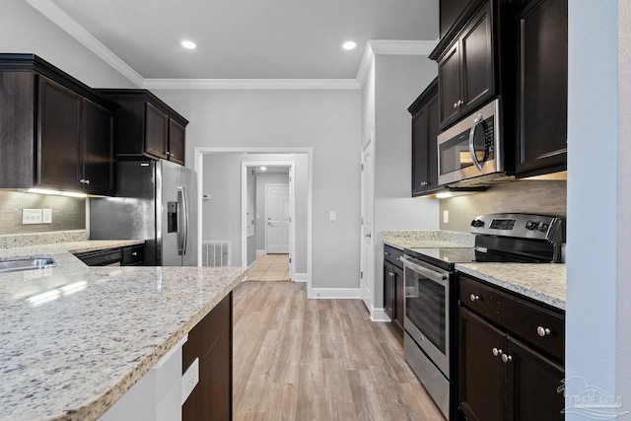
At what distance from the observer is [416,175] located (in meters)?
3.19

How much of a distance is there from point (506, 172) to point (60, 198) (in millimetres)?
3555

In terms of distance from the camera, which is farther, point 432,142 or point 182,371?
point 432,142

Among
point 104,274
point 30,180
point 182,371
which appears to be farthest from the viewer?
point 30,180

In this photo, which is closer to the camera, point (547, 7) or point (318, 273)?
point (547, 7)

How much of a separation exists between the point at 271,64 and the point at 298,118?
749 millimetres

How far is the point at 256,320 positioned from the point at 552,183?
9.16 ft

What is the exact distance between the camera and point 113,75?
3.65 meters

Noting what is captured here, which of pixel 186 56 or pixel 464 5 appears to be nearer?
pixel 464 5

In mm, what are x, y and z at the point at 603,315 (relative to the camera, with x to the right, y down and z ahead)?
(614, 224, 681)

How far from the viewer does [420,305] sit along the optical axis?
7.00ft

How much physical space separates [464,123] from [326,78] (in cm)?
257

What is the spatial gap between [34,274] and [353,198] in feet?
11.1

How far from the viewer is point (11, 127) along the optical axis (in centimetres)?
226

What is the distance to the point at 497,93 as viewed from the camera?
1632 millimetres

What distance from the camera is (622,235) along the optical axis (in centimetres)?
67

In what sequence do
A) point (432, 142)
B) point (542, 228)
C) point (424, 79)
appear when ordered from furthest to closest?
point (424, 79), point (432, 142), point (542, 228)

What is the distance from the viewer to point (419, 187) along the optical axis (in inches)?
122

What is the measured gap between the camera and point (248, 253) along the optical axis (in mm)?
6348

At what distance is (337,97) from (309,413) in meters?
3.59

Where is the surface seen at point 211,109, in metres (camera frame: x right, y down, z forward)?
(-1.37, -1.32, 4.21)

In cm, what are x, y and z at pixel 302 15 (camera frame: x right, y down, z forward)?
(-12, -174, 286)

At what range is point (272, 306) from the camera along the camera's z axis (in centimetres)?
386
